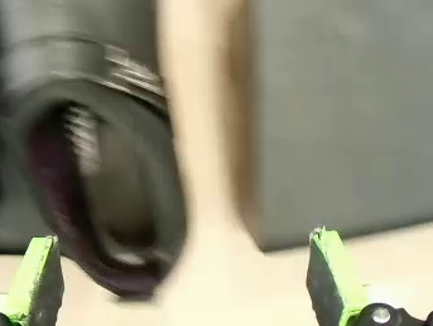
For the spot at (x=196, y=39) versus the shoes seen at (x=7, y=52), closer to the camera is the shoes seen at (x=7, y=52).
For the spot at (x=31, y=86) versus the spot at (x=394, y=102), closer to the camera is the spot at (x=31, y=86).
For the spot at (x=34, y=75) versus the spot at (x=135, y=213), closer to the camera is the spot at (x=34, y=75).
For the spot at (x=71, y=230) versus the spot at (x=58, y=78), closer to the camera is the spot at (x=58, y=78).
The distance separating the spot at (x=196, y=39) and the spot at (x=34, y=75) is roughly eight inches.
